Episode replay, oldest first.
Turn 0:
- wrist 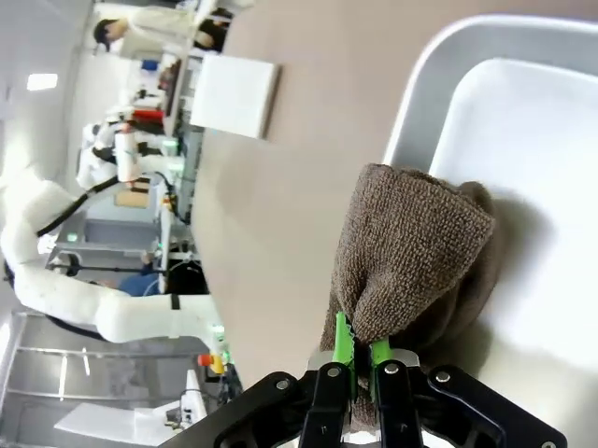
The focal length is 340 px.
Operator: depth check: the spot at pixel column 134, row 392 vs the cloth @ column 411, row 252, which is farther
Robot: Probably the spot at pixel column 134, row 392.
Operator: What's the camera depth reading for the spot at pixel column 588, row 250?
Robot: That's 10.6 centimetres.
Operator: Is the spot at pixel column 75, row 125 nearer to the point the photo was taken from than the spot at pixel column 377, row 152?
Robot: No.
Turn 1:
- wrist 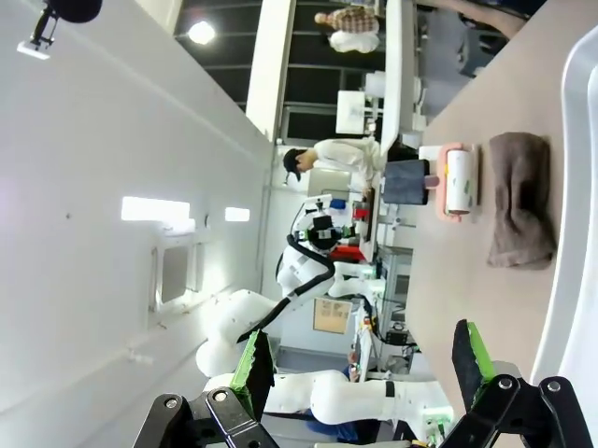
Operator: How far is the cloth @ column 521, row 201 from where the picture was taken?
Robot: About 33.6 centimetres from the camera.
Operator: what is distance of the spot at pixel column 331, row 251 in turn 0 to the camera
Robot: 28.7 centimetres.
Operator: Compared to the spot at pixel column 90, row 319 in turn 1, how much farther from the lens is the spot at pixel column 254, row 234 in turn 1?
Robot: Around 358.9 centimetres deeper.
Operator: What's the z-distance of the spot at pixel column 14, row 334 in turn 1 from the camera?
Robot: It's 130.5 centimetres away.
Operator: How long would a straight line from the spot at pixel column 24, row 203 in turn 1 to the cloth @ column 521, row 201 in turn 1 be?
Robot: 198.1 centimetres
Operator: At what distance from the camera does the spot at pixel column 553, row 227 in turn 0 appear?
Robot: 12.3 centimetres from the camera.
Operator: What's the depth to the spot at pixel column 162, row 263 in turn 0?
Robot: 230.8 centimetres from the camera.
